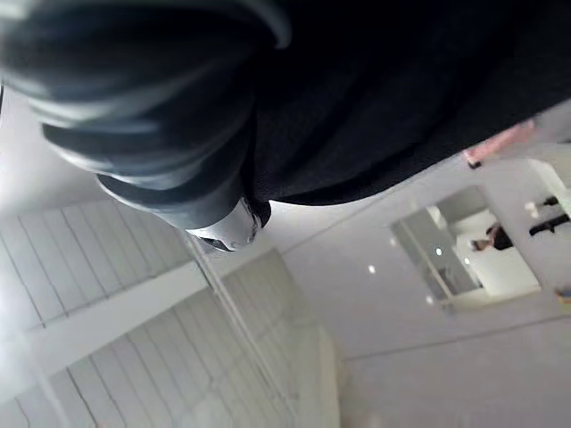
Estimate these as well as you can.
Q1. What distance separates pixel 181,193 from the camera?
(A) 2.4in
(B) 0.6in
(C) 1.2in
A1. A

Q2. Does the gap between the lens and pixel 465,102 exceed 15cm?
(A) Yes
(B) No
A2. B

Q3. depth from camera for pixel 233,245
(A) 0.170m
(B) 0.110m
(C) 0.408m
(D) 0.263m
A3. B

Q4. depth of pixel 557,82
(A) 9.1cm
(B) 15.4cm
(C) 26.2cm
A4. A

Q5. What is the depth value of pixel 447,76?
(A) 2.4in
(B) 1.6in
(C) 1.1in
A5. A

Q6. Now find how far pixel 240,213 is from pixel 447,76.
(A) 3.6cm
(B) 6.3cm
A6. B

